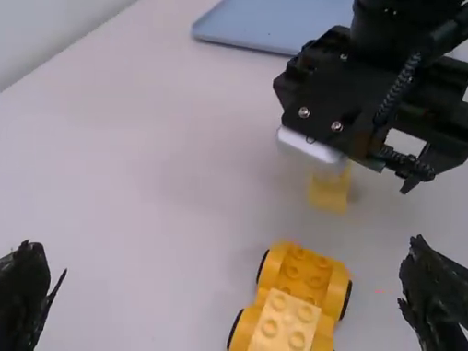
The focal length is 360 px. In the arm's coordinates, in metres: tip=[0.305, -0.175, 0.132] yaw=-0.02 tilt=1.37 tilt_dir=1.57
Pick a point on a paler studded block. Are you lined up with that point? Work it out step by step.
Paler studded block: at (284, 325)
Where the gripper would land if lowered straight down: below the picture
Offset right in the picture ≈ 0.024 m
Offset up in the picture ≈ 0.041 m
Picture right, in the arm's axes = (cos(yaw), sin(yaw)) = (cos(-0.02), sin(-0.02)) = (1.000, -0.020)
Picture up, in the arm's axes = (-sin(yaw), cos(yaw)) = (0.020, 1.000)
Move = offset right · picture right + offset up · picture up = 0.024 · (1.000, -0.020) + 0.041 · (0.020, 1.000) = (0.025, 0.041) m
Goal = tip + move = (0.305, -0.175) + (0.025, 0.041) = (0.330, -0.134) m
Length of the move = √(0.025² + 0.041²) = 0.048 m
Lined up (within 0.02 m)? 0.048 ≥ 0.02, so no
